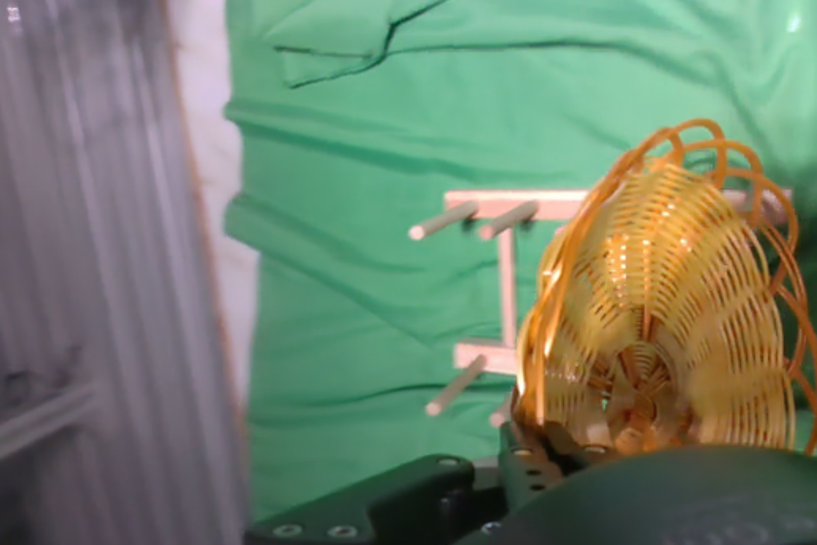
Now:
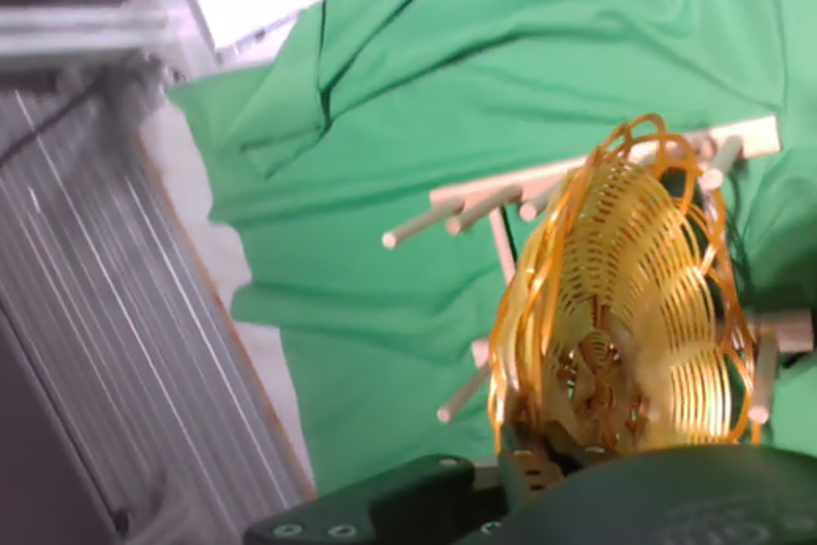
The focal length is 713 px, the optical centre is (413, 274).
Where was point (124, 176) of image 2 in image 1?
[133, 34]
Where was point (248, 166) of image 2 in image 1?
[277, 68]
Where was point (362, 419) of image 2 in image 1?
[316, 357]
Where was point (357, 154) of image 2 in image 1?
[404, 101]
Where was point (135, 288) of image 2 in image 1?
[106, 153]
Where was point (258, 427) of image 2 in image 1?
[199, 332]
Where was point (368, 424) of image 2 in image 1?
[321, 363]
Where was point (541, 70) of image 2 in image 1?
[623, 87]
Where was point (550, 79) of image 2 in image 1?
[629, 99]
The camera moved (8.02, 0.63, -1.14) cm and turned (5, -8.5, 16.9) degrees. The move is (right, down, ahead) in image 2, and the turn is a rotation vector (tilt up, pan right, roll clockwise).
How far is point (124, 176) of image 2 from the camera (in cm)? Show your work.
In image 1: (133, 34)
Lens distortion: small
Without the rotation = (133, 34) rotated by (-5, 8.5, -16.9) degrees = (208, 180)
Shift in x = 208 - 124 = 84 px
Pixels from centre = 208 - 413 = -205 px
Depth = (focal length * move right - pixels from centre * move ahead) / shift = (713 * 8.02 - (-205) * (-1.14)) / 84 = (5718.26 - 233.7) / 84 = 5484.56 / 84 = 65.3 cm
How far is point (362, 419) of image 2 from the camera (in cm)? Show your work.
In image 1: (316, 357)
Lens distortion: small
Without the rotation = (316, 357) rotated by (-5, 8.5, -16.9) degrees = (458, 429)
Shift in x = 458 - 362 = 96 px
Pixels from centre = 458 - 413 = 45 px
Depth = (focal length * move right - pixels from centre * move ahead) / shift = (713 * 8.02 - 45 * (-1.14)) / 96 = (5718.26 - (-51.3)) / 96 = 5769.56 / 96 = 60.1 cm
